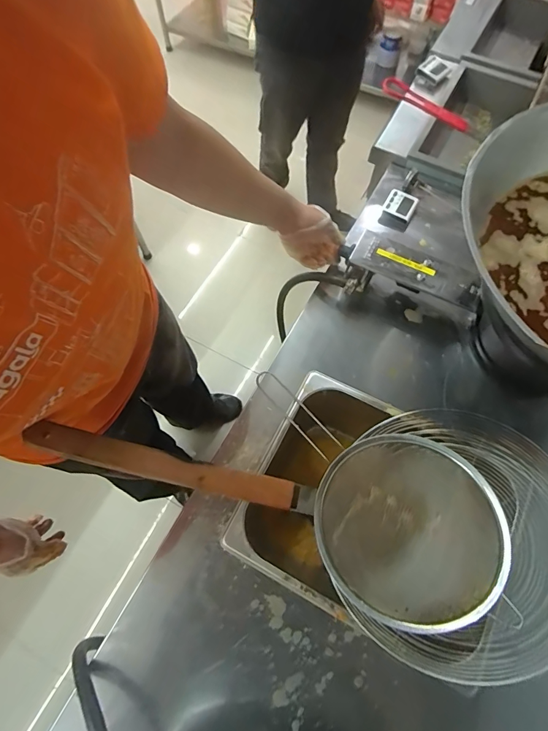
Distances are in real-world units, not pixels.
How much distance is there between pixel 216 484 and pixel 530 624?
36.5 cm

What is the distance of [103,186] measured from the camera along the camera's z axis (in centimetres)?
29.0

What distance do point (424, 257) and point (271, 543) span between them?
1.876ft

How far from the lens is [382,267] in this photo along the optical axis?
0.722m

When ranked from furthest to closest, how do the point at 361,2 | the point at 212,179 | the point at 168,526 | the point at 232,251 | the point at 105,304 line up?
the point at 232,251
the point at 168,526
the point at 361,2
the point at 212,179
the point at 105,304

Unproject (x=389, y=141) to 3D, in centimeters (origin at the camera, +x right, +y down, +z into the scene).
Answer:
(27.0, -52.2, 90.1)

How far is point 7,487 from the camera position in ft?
4.653

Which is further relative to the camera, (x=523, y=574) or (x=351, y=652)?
(x=351, y=652)

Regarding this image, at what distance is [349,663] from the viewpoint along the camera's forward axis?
1.773 feet

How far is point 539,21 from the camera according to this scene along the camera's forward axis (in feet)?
3.684

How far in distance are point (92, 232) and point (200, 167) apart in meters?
0.299

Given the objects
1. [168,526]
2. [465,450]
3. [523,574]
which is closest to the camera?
[523,574]

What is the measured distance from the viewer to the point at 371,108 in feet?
6.944

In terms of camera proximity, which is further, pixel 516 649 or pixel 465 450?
pixel 465 450

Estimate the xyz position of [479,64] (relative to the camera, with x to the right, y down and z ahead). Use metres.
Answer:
(0.536, -0.788, 1.009)

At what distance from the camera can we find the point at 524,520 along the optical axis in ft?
1.498

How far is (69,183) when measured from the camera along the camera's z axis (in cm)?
26.2

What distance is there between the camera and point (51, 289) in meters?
0.291

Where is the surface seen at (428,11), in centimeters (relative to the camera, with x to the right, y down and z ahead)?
(68.6, -157.0, 171.0)

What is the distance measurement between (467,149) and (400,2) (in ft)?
4.222

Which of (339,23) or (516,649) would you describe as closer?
(516,649)

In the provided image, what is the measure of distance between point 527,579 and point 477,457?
14.0cm

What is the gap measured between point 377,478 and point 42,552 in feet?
1.900
